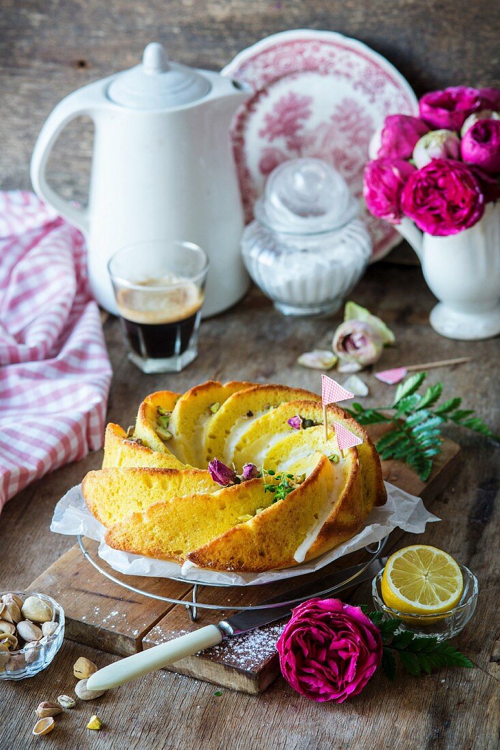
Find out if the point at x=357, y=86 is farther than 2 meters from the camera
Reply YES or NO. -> NO
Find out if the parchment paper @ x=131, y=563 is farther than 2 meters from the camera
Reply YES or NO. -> NO
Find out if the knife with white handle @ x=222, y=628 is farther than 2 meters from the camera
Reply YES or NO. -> NO
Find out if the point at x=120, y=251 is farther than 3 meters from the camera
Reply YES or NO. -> NO
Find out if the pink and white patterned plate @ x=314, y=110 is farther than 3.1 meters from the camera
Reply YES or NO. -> NO
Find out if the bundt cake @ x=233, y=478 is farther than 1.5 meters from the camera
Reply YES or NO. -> NO
